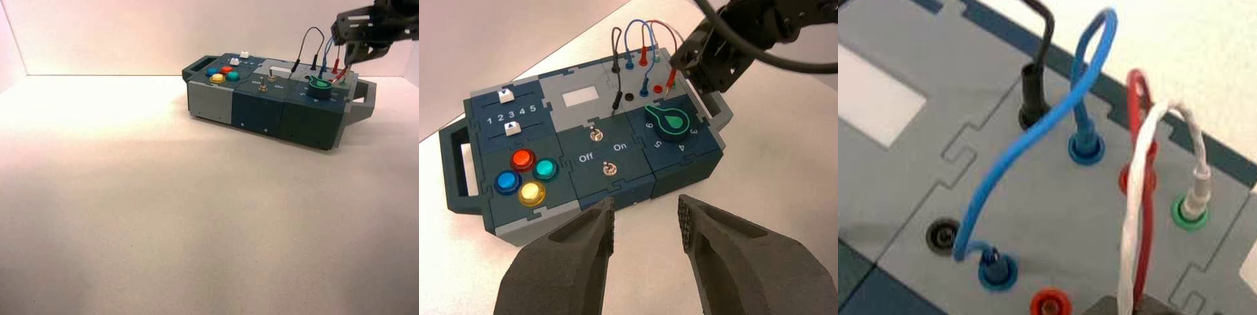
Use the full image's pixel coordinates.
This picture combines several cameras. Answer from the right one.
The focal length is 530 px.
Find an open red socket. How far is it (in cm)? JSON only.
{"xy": [1050, 309], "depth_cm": 18.4}
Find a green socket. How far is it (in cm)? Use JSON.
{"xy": [1190, 212], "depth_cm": 18.9}
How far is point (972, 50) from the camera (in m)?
0.212
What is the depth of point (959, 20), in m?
0.216
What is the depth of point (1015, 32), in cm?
21.6
